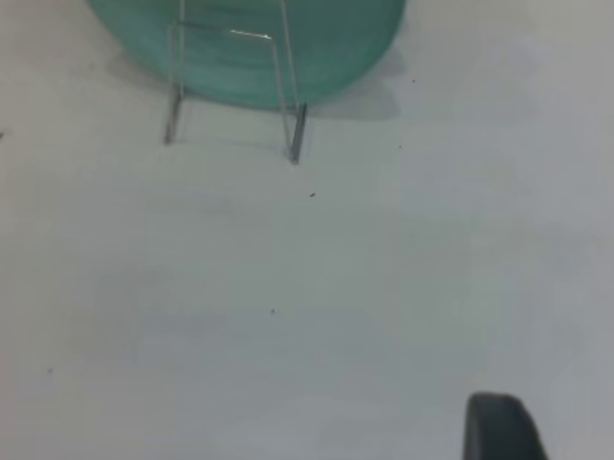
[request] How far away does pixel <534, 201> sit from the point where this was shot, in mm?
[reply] I'd say 523mm.
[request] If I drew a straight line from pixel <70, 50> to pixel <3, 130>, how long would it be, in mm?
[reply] Roughly 80mm.
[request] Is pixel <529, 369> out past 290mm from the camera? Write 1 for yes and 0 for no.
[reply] 1
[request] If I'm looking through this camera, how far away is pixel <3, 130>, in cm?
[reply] I'd say 54.0cm.
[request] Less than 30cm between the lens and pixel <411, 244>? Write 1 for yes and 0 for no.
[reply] 0
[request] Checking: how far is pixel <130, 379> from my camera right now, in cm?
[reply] 45.0cm from the camera.
